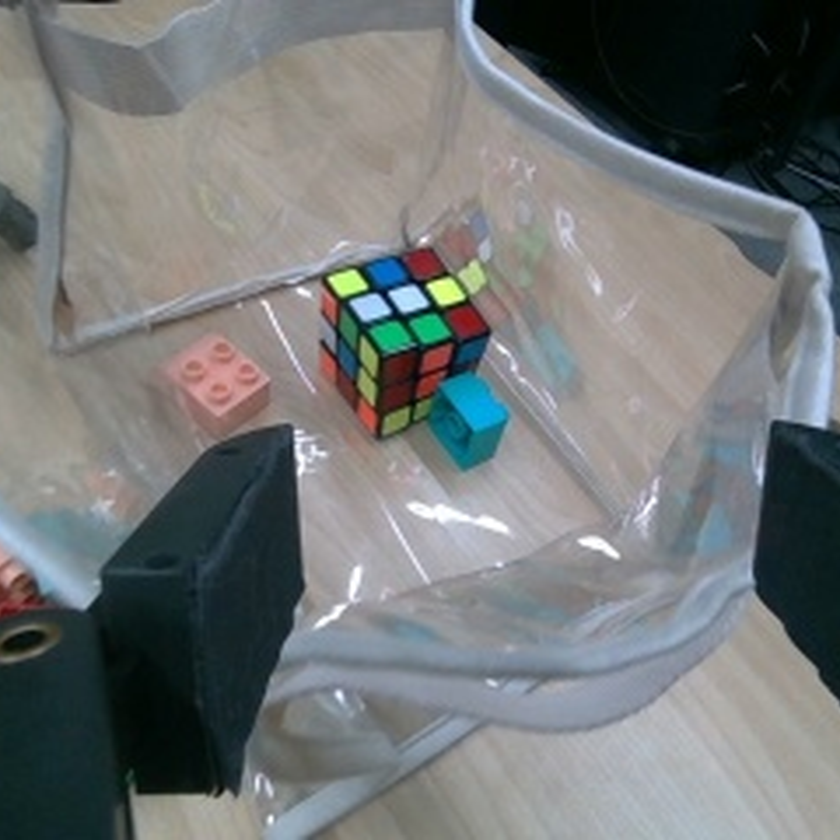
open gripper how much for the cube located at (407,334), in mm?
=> 80 millimeters.
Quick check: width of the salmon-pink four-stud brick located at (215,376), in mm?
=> 41 millimeters.
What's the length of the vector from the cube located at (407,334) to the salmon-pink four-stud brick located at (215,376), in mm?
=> 89 millimeters.
